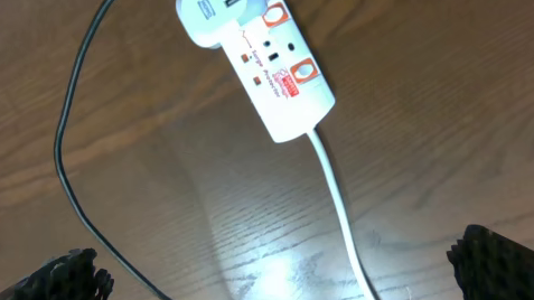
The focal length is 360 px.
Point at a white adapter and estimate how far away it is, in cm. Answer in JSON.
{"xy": [234, 15], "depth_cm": 28.3}
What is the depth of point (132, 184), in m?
0.372
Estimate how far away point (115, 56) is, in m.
0.355
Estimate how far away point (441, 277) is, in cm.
35.4
